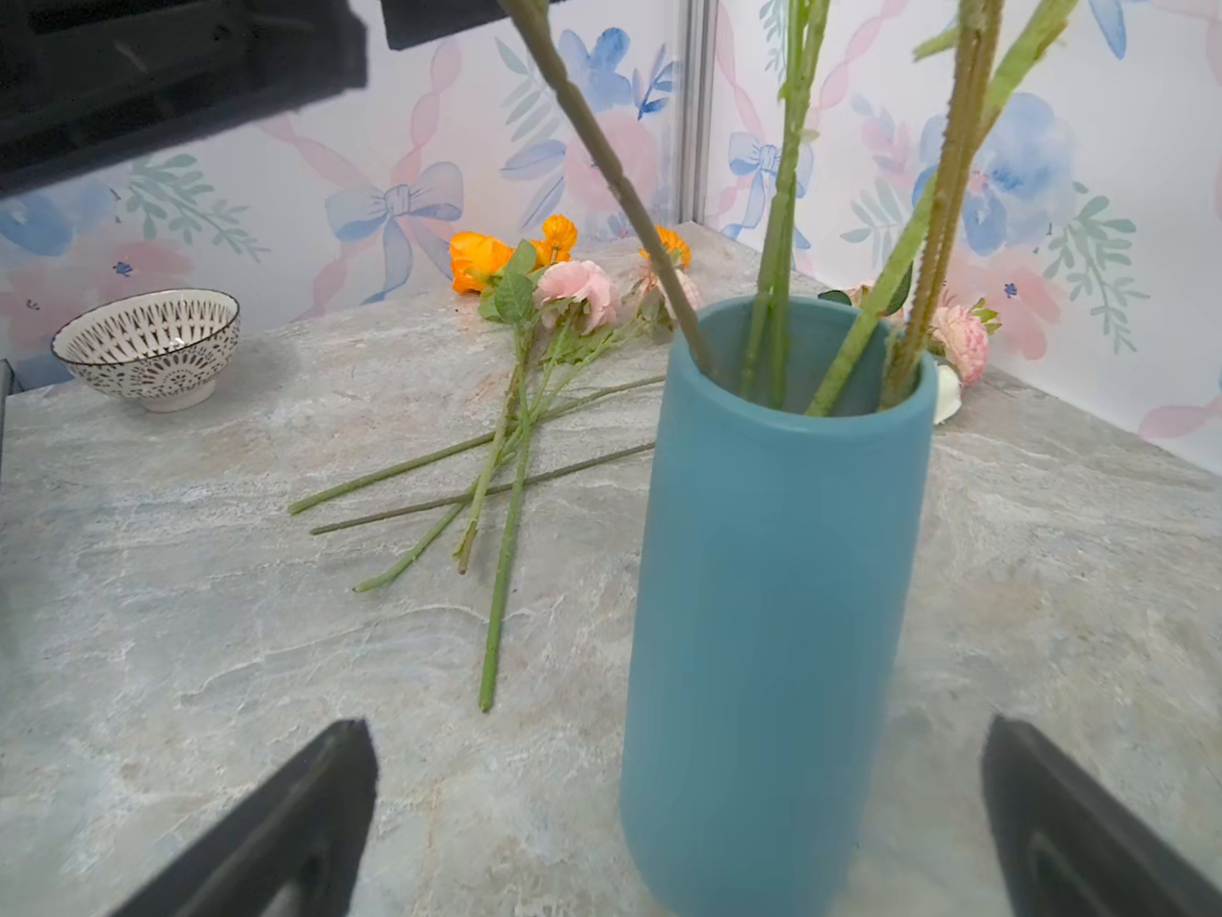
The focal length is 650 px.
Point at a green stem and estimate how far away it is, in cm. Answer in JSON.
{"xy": [430, 537], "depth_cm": 40.3}
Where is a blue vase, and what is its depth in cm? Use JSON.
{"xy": [783, 517], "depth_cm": 15.6}
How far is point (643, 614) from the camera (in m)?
0.213
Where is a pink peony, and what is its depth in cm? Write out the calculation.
Position in the image: (571, 284)
Edges: (545, 270), (615, 315)
Apparent size = √((615 − 545)² + (315 − 270)²) = 83 px
Physical size ≈ 7.2 cm
Distance from the camera = focal length × physical size / apparent size = 650 × 7.2 / 83 = 56.4 cm
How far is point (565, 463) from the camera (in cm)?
46.8
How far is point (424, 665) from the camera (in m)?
0.336
